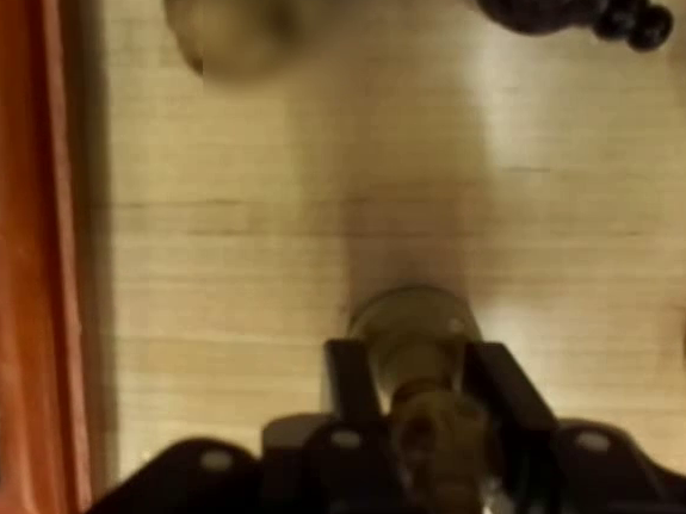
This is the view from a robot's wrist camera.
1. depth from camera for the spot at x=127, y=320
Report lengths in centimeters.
17.5 cm
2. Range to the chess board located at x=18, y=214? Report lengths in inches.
6.1 in
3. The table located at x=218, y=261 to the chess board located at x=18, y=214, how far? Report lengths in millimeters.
39 mm
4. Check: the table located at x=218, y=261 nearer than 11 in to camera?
Yes
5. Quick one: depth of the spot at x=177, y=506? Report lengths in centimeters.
10.6 cm
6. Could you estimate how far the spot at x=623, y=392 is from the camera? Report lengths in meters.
0.183 m
